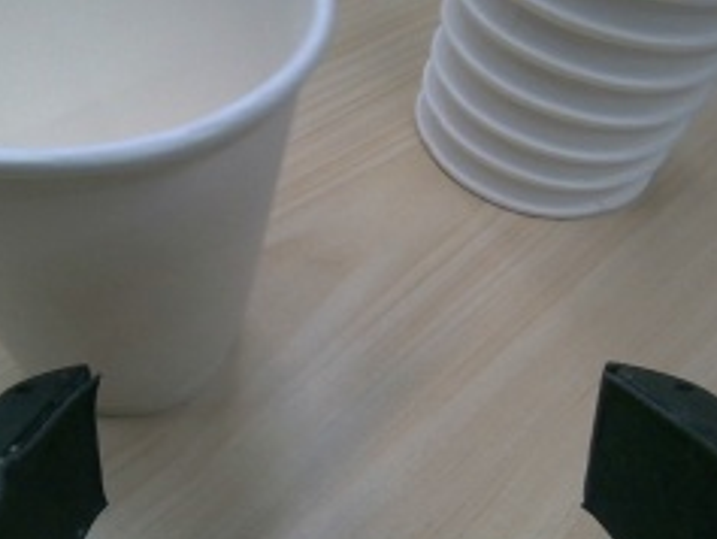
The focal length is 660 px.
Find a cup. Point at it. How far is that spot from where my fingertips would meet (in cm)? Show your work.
Where the fingertips would meet: at (337, 404), depth ≈ 11.4 cm
Cup: at (567, 80), depth ≈ 18.0 cm
Ahead = object depth - fingertip depth = 18.0 - 11.4 = 6.6 cm
Right of the fingertips ≈ 6.9 cm
Down from the fingertips ≈ -8.5 cm
Straight-line distance = sqrt(ahead^2 + right^2 + down^2) = sqrt(6.6^2 + 6.9^2 + (-8.5)^2) = 12.8 cm
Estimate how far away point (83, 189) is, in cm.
8.7
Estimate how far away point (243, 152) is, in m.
0.096
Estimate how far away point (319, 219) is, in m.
0.210
